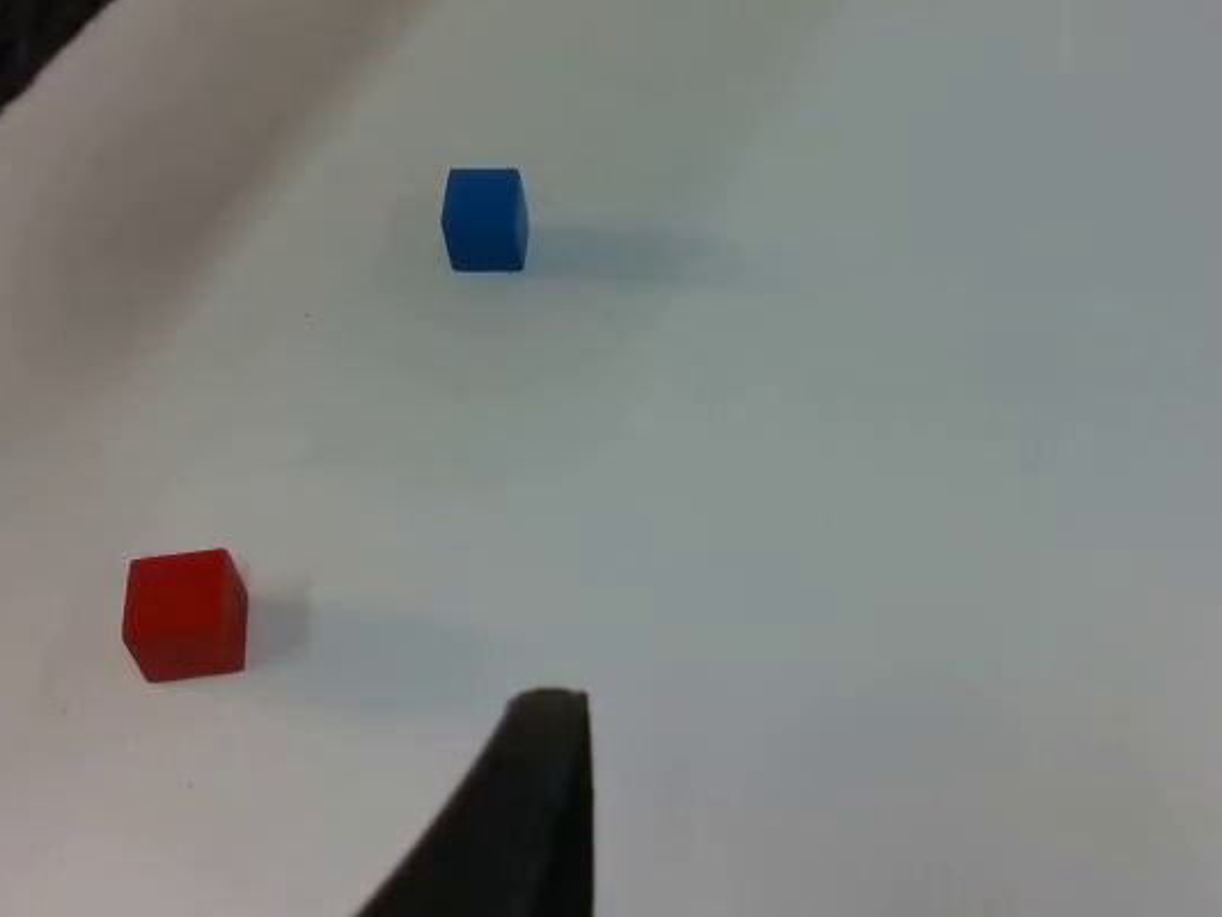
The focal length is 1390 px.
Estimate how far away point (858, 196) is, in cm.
57.2
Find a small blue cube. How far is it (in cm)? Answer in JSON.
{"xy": [482, 221], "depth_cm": 52.8}
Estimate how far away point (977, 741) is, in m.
0.42
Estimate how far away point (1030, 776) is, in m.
0.41
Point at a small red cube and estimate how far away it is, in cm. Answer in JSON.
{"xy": [184, 610], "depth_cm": 42.1}
